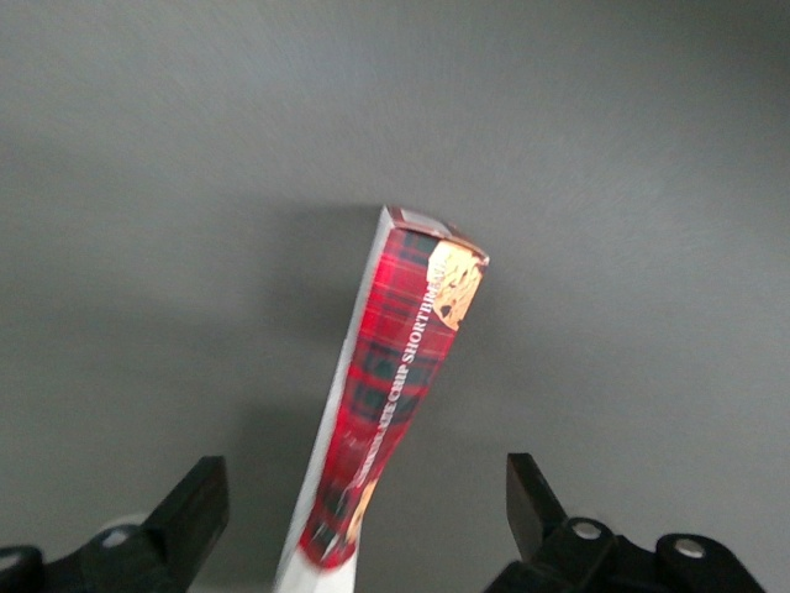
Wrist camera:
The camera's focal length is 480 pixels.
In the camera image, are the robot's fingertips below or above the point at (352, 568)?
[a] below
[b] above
b
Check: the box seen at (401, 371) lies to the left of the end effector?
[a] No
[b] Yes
a
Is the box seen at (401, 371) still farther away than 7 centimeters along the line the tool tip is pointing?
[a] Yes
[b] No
b
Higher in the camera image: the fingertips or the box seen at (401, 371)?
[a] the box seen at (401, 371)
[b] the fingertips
a
